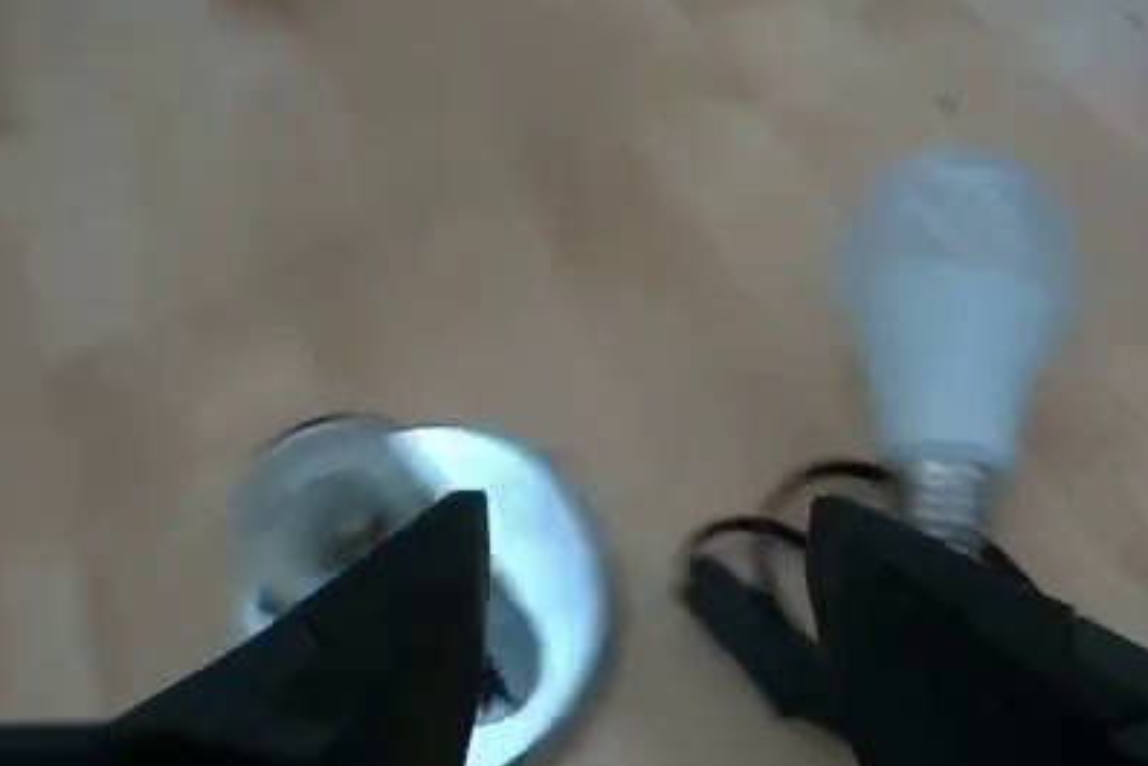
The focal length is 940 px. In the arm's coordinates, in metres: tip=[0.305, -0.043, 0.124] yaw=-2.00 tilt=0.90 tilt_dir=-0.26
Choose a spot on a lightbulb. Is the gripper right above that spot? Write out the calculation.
Lightbulb: pixel (961, 259)
Where the gripper would land: (720, 712)
Offset right in the image ≈ 0.065 m
Offset up in the image ≈ 0.089 m
Image right, in the arm's axes = (cos(yaw), sin(yaw)) = (cos(-2.00), sin(-2.00)) = (-0.416, -0.909)
Image up, in the arm's axes = (-sin(yaw), cos(yaw)) = (0.909, -0.416)
Move = offset right × image right + offset up × image up = 0.065 × (-0.416, -0.909) + 0.089 × (0.909, -0.416) = (0.054, -0.096) m
Goal = tip + move = (0.305, -0.043) + (0.054, -0.096) = (0.359, -0.139) m
Length of the move = √(0.054² + (-0.096)²) = 0.110 m
Lined up (within 0.02 m)? 0.110 ≥ 0.02, so no
